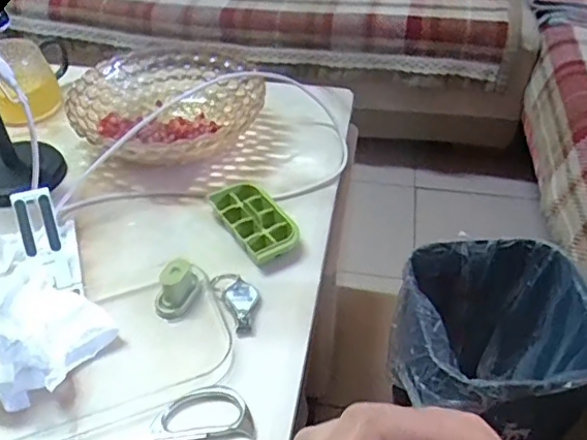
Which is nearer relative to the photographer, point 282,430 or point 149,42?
point 282,430

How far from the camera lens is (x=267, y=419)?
1.477 ft

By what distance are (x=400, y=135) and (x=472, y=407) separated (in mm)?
984

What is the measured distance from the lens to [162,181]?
676 millimetres

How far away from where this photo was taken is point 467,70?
1.22 m

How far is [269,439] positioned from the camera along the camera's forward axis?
44.0 cm

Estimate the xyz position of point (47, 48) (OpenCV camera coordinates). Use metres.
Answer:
(-0.347, -0.242, 0.815)

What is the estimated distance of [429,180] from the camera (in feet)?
4.66

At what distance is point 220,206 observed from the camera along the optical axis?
25.27 inches

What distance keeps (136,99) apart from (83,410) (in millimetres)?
435

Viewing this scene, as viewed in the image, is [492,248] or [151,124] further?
[492,248]

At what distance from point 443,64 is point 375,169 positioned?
305mm

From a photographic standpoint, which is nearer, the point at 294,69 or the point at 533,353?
the point at 533,353

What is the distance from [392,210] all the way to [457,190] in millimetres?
168

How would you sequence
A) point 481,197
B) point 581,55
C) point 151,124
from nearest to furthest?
point 151,124 → point 581,55 → point 481,197

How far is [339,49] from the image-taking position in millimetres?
1194

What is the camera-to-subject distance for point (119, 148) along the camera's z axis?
62.1 centimetres

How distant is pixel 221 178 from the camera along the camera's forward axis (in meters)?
0.69

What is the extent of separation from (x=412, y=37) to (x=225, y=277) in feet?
2.62

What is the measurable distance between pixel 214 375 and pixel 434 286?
17.63 inches

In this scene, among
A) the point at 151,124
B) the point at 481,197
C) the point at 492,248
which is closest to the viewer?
the point at 151,124

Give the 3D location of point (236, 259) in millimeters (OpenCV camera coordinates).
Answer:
(-58, 40, 586)

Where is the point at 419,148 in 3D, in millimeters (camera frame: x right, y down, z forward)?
(339, -194, 1557)
